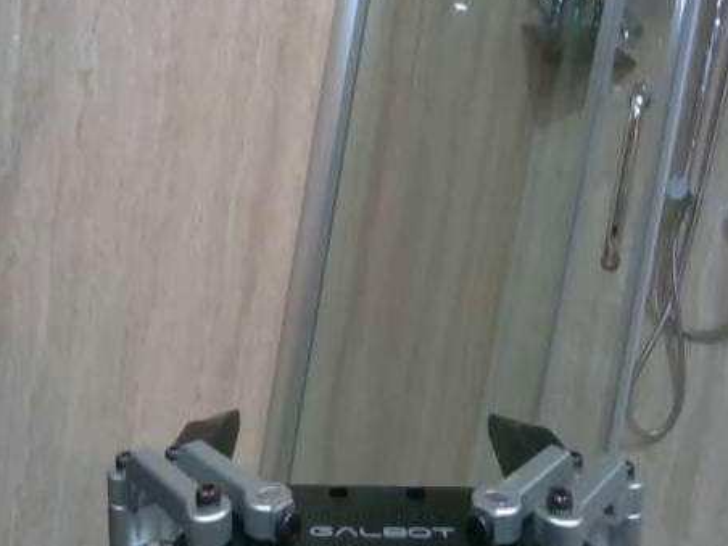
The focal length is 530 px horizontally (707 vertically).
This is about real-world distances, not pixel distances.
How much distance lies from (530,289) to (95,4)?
1.790 feet

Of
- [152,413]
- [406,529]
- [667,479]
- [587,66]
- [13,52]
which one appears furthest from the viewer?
[667,479]

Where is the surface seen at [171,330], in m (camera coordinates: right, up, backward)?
(-0.256, -0.058, -0.682)

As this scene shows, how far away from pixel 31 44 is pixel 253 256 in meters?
0.351

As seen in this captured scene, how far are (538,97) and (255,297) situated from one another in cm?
44.3

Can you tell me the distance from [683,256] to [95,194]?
47.69 inches

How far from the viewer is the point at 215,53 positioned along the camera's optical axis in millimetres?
663

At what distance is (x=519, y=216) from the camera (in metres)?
0.647

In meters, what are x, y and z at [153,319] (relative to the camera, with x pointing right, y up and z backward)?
(-0.271, -0.045, -0.659)

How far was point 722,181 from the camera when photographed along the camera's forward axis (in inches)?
46.91

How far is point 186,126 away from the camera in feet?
2.126

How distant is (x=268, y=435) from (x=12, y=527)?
1.181 feet

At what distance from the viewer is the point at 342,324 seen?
752 millimetres

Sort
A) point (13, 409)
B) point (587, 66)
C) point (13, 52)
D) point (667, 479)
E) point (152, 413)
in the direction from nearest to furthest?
point (13, 52) → point (13, 409) → point (587, 66) → point (152, 413) → point (667, 479)

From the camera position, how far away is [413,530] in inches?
5.48

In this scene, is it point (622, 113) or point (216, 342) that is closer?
point (622, 113)

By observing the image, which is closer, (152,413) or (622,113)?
(622,113)

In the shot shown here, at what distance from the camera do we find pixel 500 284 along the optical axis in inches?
25.82

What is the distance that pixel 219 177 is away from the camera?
0.701 metres

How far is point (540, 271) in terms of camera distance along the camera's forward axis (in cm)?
62.6

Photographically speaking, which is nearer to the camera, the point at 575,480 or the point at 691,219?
the point at 575,480

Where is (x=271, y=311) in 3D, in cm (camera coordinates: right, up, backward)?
(-14.7, -4.5, -81.3)

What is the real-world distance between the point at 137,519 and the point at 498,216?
1.796 ft
